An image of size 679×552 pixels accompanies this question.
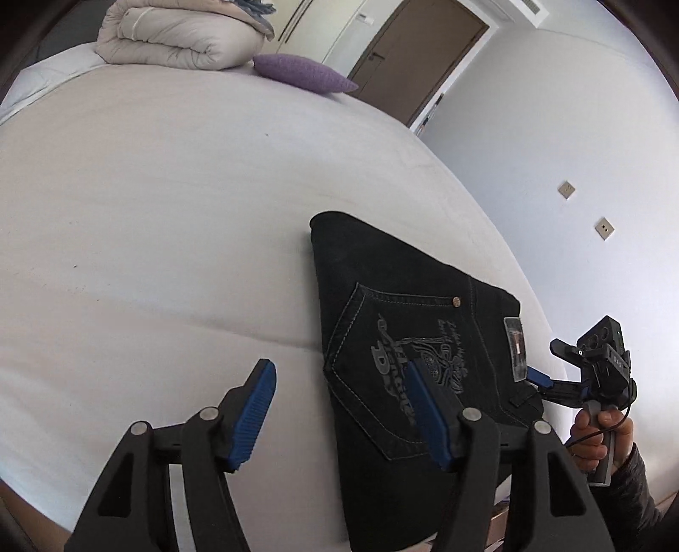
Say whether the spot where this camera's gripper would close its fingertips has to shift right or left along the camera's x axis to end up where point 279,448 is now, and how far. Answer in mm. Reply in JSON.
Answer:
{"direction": "left", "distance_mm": 33}

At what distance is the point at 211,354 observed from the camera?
0.145 meters

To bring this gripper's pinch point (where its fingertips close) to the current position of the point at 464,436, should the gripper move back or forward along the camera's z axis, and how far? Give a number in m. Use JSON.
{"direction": "back", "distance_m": 0.064}

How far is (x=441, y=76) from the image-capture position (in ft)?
7.234

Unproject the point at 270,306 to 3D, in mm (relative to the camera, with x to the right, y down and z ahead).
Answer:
(-49, 9, 187)

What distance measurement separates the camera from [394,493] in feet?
0.409

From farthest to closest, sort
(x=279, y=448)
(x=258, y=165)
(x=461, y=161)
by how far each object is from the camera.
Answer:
(x=461, y=161)
(x=258, y=165)
(x=279, y=448)

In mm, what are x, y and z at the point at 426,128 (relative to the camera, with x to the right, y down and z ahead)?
(1066, -2020, 2656)

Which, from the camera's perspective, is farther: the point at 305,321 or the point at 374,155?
the point at 374,155

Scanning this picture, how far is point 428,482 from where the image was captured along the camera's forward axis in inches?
5.29

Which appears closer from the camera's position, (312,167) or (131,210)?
(131,210)

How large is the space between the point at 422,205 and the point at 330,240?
0.312 m

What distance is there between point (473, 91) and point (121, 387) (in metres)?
3.227

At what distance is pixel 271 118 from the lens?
42.4cm

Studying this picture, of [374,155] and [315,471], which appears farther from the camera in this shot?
[374,155]

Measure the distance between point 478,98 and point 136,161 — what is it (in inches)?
114.98

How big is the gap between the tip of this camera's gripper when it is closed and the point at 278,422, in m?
0.055

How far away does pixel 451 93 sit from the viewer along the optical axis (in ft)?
7.405

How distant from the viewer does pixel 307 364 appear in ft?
0.570

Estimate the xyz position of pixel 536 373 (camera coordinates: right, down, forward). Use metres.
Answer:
(0.255, 0.102, 0.263)

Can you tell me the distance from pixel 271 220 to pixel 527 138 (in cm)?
212.1

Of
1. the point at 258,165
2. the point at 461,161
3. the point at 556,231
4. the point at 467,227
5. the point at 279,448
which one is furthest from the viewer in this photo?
the point at 461,161

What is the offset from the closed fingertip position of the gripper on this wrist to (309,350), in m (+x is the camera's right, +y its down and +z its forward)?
(-0.020, 0.005, 0.050)

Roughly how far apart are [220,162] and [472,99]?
2.890 meters

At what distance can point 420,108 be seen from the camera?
8.539ft

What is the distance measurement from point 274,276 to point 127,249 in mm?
122

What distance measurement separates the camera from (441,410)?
0.254 ft
